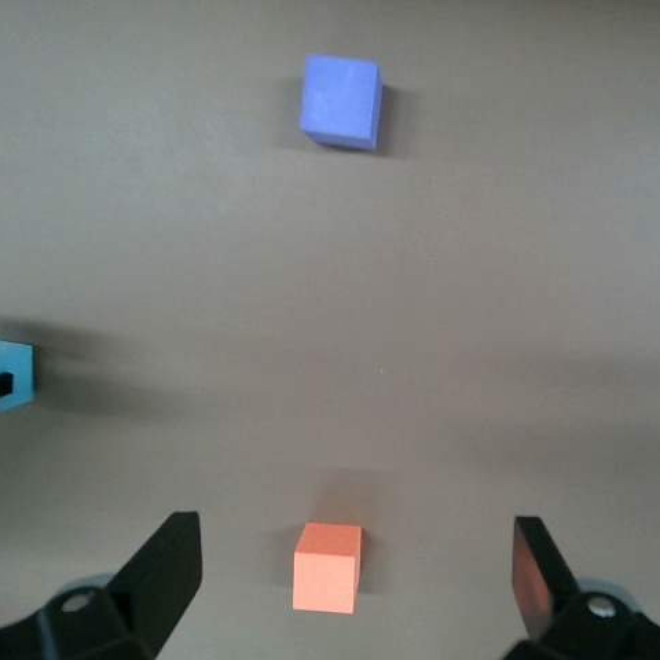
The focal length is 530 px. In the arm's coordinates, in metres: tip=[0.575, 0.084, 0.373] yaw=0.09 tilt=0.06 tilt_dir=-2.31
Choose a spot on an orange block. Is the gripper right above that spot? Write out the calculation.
Orange block: pixel (327, 565)
Going straight down, the gripper lands at: (398, 333)
Offset right in the image ≈ -0.069 m
Offset up in the image ≈ -0.225 m
Image right, in the arm's axes = (cos(yaw), sin(yaw)) = (cos(0.09), sin(0.09)) = (0.996, 0.090)
Image up, in the arm's axes = (-sin(yaw), cos(yaw)) = (-0.090, 0.996)
Move = offset right × image right + offset up × image up = -0.069 × (0.996, 0.090) + (-0.225) × (-0.090, 0.996) = (-0.048, -0.230) m
Target = tip + move = (0.575, 0.084) + (-0.048, -0.230) = (0.527, -0.146) m
Length of the move = √((-0.048)² + (-0.230)²) = 0.235 m
Lined up (within 0.02 m)? 0.235 ≥ 0.02, so no
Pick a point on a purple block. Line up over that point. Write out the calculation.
Purple block: pixel (341, 99)
Going straight down, the gripper lands at: (398, 333)
Offset right in the image ≈ -0.043 m
Offset up in the image ≈ 0.206 m
Image right, in the arm's axes = (cos(yaw), sin(yaw)) = (cos(0.09), sin(0.09)) = (0.996, 0.090)
Image up, in the arm's axes = (-sin(yaw), cos(yaw)) = (-0.090, 0.996)
Move = offset right × image right + offset up × image up = -0.043 × (0.996, 0.090) + 0.206 × (-0.090, 0.996) = (-0.061, 0.201) m
Target = tip + move = (0.575, 0.084) + (-0.061, 0.201) = (0.514, 0.285) m
Length of the move = √((-0.061)² + 0.201²) = 0.210 m
Lined up before the move (within 0.02 m)? 0.210 ≥ 0.02, so no
